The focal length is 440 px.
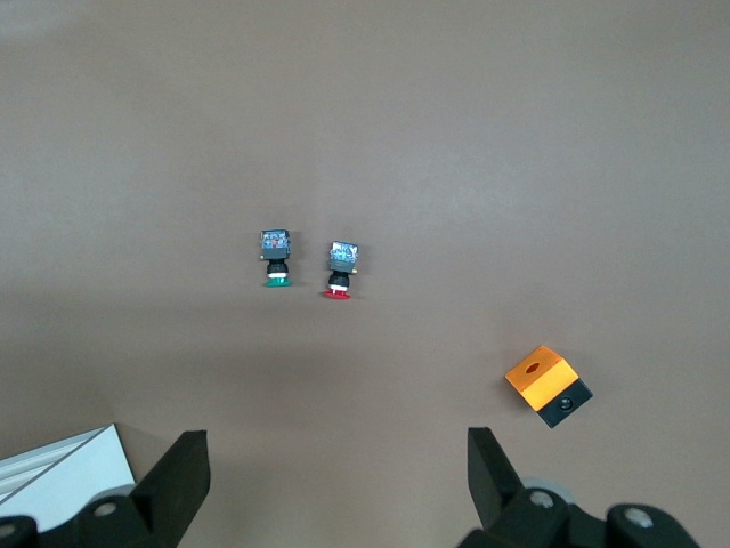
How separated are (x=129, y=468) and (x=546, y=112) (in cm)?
80.3

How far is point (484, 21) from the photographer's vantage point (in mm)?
597

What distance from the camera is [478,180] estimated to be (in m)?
0.618

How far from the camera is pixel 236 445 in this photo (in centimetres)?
66.3

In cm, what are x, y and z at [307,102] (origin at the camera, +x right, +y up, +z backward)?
(-8.4, 24.2, -61.3)

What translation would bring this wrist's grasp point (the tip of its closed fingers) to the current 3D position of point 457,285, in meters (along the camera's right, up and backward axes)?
(0.140, 0.045, -0.469)

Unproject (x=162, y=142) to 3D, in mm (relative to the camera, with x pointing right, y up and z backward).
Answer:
(-291, 190, -623)

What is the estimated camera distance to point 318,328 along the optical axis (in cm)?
64.3

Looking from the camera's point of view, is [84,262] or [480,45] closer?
[480,45]

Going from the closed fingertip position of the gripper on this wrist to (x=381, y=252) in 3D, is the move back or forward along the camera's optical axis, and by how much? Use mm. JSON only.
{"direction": "forward", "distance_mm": 467}

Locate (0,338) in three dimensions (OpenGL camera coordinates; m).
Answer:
(-0.550, -0.094, -0.655)

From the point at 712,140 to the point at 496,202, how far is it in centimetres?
30.7

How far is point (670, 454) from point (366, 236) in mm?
554

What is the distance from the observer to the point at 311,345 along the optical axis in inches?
25.43

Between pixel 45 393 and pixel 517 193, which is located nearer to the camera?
pixel 517 193

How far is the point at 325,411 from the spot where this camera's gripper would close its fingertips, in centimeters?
51.4

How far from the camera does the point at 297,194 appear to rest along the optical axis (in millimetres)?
625

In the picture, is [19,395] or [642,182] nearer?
[642,182]

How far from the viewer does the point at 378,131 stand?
2.016 feet

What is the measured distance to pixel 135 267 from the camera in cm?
64.1

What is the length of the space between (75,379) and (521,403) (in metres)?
0.667

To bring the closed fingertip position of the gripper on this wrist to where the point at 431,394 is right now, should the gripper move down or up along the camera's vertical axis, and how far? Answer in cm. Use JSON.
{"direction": "down", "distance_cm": 11.5}

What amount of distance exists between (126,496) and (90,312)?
2.094ft

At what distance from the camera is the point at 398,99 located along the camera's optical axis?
609 millimetres

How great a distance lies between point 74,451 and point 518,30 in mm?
813
